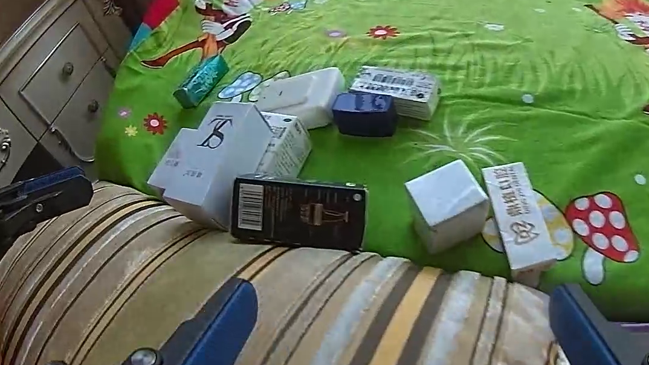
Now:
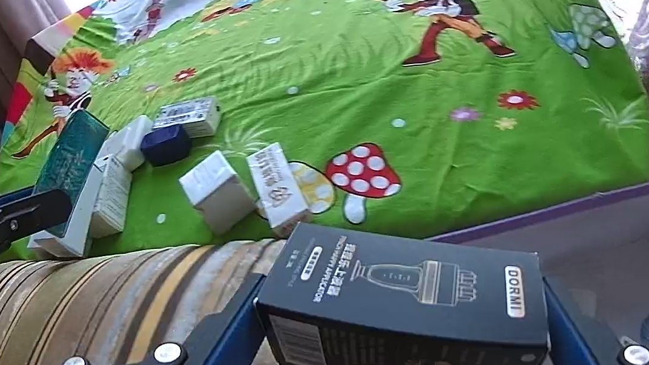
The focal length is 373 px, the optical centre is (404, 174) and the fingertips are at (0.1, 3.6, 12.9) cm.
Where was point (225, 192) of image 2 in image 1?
[469, 215]
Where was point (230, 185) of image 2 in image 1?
[478, 209]
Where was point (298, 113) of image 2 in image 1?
[534, 129]
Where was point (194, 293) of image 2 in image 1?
[441, 349]
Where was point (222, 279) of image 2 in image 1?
[470, 333]
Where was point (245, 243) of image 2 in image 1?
[478, 277]
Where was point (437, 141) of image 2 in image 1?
out of view
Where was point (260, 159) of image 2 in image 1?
[500, 178]
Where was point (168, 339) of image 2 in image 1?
out of view
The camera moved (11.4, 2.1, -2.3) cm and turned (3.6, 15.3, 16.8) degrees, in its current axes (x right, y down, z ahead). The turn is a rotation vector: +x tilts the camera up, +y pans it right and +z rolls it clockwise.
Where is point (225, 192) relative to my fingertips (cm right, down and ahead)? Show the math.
Same point in image 1: (469, 215)
Lens distortion: too large to triangulate
Estimated depth ~ 24.2 cm
Right of the camera ~ -12.6 cm
Down from the camera ~ 1.2 cm
Offset = (right, down, depth) - fingertips = (-12.6, 1.2, 24.2) - (0.1, 3.6, 12.9) = (-12.7, -2.4, 11.3) cm
Between the fingers? no
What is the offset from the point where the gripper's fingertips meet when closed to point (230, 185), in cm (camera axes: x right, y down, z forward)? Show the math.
Same point in image 1: (478, 209)
Lens distortion: too large to triangulate
Estimated depth ~ 24.4 cm
Right of the camera ~ -12.3 cm
Down from the camera ~ 0.8 cm
Offset = (right, down, depth) - fingertips = (-12.3, 0.8, 24.4) - (0.1, 3.6, 12.9) = (-12.4, -2.8, 11.5) cm
Between the fingers? no
